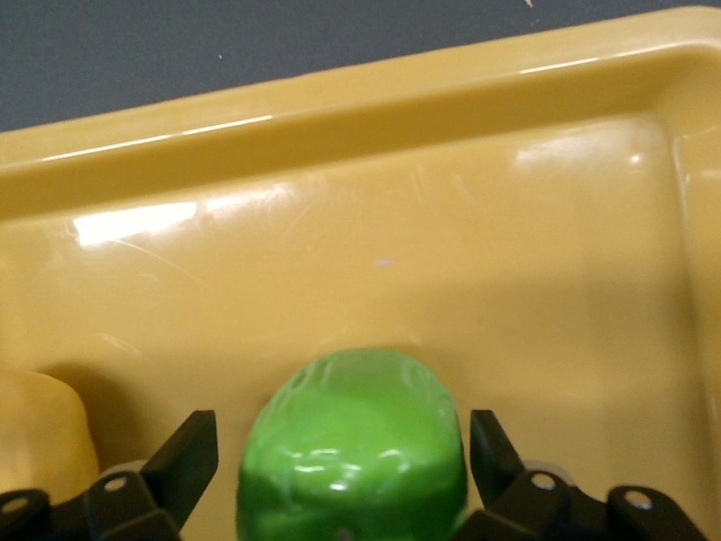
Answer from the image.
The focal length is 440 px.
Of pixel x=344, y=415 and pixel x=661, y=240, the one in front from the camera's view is pixel x=344, y=415.
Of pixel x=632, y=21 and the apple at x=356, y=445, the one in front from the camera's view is the apple at x=356, y=445.
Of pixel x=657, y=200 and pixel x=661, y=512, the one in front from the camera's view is pixel x=661, y=512.
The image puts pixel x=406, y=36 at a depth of 16.6 cm.
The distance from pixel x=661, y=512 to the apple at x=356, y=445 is 6.8 cm.
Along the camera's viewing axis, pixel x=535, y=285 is 16.9 cm out.
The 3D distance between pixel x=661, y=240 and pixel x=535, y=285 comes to 5.1 cm.
